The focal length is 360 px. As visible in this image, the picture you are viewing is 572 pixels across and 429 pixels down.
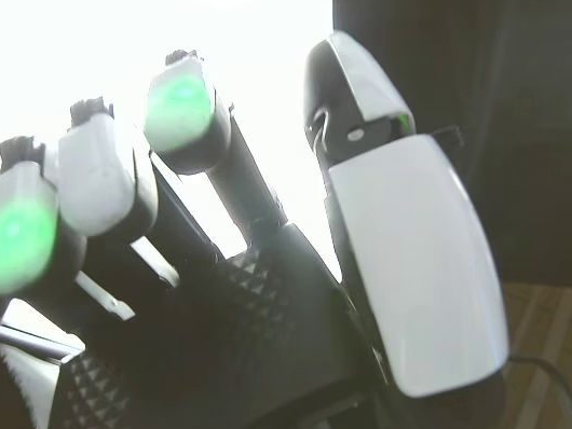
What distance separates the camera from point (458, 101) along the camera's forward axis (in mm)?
750

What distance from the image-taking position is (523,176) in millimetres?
831

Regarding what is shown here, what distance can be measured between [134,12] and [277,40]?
0.570ft

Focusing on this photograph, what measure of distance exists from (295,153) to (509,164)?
1.874 feet

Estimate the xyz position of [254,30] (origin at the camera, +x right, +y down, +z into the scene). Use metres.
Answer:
(-0.037, -0.216, 0.441)

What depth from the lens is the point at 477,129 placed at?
78.3 cm

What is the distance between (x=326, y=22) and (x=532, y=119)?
52.5cm

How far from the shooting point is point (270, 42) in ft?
1.510

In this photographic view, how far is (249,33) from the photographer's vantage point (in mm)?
438

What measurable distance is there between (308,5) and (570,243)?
0.955 metres

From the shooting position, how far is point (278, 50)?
1.552ft

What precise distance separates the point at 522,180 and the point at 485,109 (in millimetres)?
229

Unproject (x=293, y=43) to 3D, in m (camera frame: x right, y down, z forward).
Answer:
(0.010, -0.221, 0.483)

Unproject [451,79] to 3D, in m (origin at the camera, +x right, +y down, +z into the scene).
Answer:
(0.334, -0.274, 0.722)

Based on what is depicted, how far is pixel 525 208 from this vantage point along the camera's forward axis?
0.891 metres

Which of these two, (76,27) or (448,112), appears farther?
(448,112)

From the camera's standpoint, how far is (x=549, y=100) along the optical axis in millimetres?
700

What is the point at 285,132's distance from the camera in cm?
54.1

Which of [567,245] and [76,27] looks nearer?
[76,27]

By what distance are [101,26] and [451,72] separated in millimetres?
628
